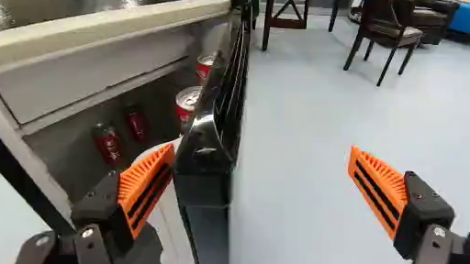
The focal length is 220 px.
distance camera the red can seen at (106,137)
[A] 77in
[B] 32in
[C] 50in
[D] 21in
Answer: D
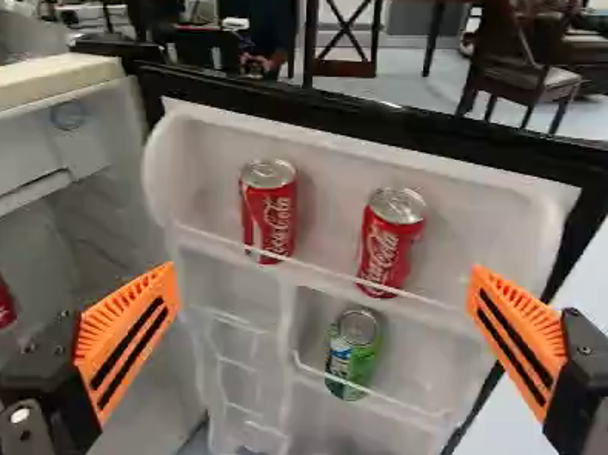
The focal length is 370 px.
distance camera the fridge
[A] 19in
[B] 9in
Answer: A
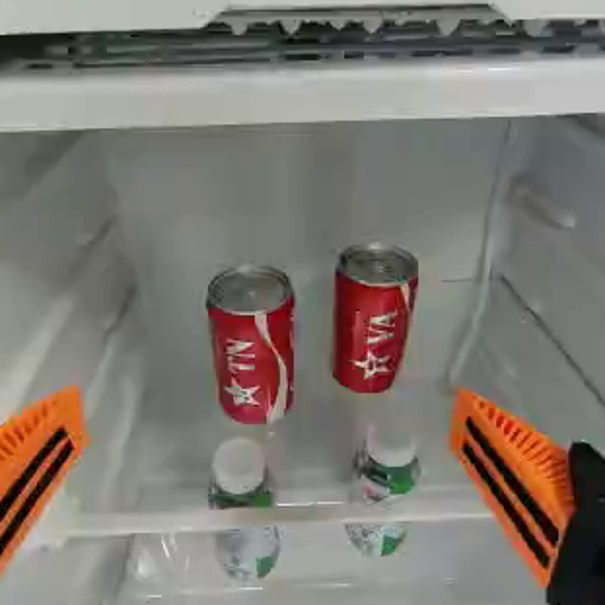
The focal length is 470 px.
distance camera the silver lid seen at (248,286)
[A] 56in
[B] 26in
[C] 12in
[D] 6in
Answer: C
